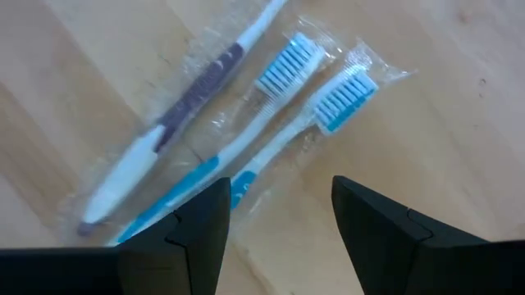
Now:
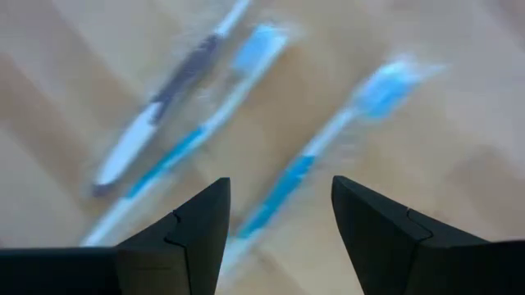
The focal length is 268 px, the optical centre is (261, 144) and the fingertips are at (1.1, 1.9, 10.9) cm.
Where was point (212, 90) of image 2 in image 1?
[230, 113]
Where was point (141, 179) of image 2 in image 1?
[138, 219]
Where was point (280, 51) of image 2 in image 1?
[318, 67]
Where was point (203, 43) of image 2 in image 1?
[222, 54]
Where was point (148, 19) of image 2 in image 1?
[155, 24]
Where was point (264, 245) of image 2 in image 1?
out of view
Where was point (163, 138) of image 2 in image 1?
[167, 171]
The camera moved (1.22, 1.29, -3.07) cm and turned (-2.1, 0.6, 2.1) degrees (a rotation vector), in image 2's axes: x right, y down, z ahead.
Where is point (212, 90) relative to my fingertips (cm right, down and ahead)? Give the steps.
Match in image 1: (230, 113)
Lens distortion: small
Without the rotation = (230, 113) rotated by (2.1, -0.6, -2.1) degrees = (226, 104)
Shift in x = 226 - 212 = 14 px
Pixels from centre = 226 - 261 = -35 px
Depth = (focal length × move right - pixels from centre × move ahead) / shift = (268 × 1.22 - (-35) × (-3.07)) / 14 = (326.96 - 107.45) / 14 = 219.51 / 14 = 15.7 cm
Right of the camera = (x - centre x) × depth / focal length = (212 - 261) × 15.7 / 268 = -2.9 cm
Down from the camera = (y - centre y) × depth / focal length = (90 - 144) × 15.7 / 268 = -3.2 cm
Offset = (right, down, depth) - fingertips = (-2.9, -3.2, 15.7) - (1.1, 1.9, 10.9) = (-4.0, -5.1, 4.8) cm
Between the fingers? no
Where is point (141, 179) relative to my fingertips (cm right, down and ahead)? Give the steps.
Match in image 1: (138, 219)
Lens distortion: small
Without the rotation = (138, 219) rotated by (2.1, -0.6, -2.1) degrees = (138, 213)
Shift in y = 213 - 179 = 34 px
Pixels from centre = 213 - 144 = 69 px
Depth = (focal length × move down - pixels from centre × move ahead) / shift = (268 × 1.29 - 69 × (-3.07)) / 34 = (345.72 - (-211.83)) / 34 = 557.55 / 34 = 16.4 cm
Right of the camera = (x - centre x) × depth / focal length = (141 - 261) × 16.4 / 268 = -7.3 cm
Down from the camera = (y - centre y) × depth / focal length = (179 - 144) × 16.4 / 268 = 2.1 cm
Offset = (right, down, depth) - fingertips = (-7.3, 2.1, 16.4) - (1.1, 1.9, 10.9) = (-8.4, 0.2, 5.5) cm
Between the fingers? no
